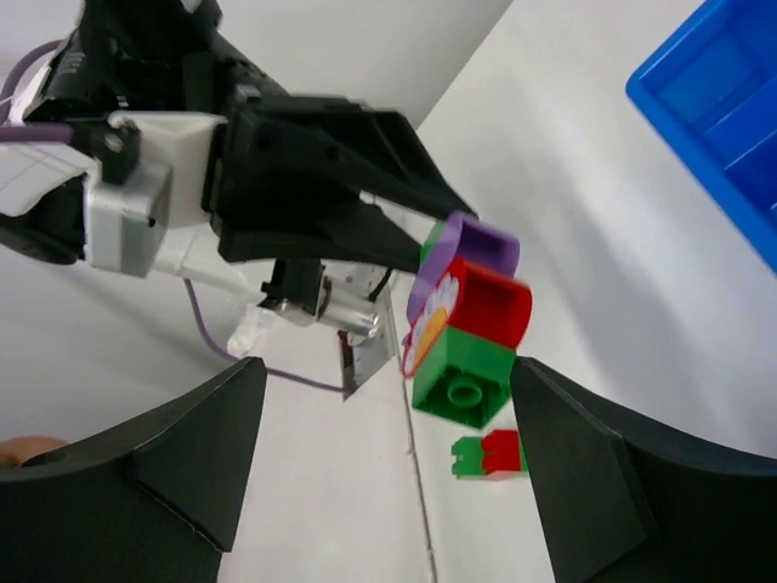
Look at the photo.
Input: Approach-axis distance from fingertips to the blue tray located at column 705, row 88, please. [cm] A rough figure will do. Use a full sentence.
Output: Counting only the direction the gripper points, the blue tray located at column 705, row 88 is ahead of the jaw tips by 23 centimeters.
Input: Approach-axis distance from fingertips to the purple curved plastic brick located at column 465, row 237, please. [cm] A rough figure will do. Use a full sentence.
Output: Counting only the direction the gripper points, the purple curved plastic brick located at column 465, row 237 is ahead of the jaw tips by 9 centimeters.
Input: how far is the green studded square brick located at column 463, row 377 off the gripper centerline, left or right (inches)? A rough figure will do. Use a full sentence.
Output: Lining my fingers up with the green studded square brick located at column 463, row 377 takes a sideways move of 1 inch to the right.
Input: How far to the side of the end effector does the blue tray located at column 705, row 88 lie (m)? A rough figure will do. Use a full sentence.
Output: The left/right displacement of the blue tray located at column 705, row 88 relative to the tool tip is 0.21 meters to the right.
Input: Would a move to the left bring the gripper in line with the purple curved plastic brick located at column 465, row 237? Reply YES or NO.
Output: NO
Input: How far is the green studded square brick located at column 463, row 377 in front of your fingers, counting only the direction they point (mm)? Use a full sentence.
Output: The green studded square brick located at column 463, row 377 lies ahead of the gripper tips, along the gripper axis, by 17 millimeters.
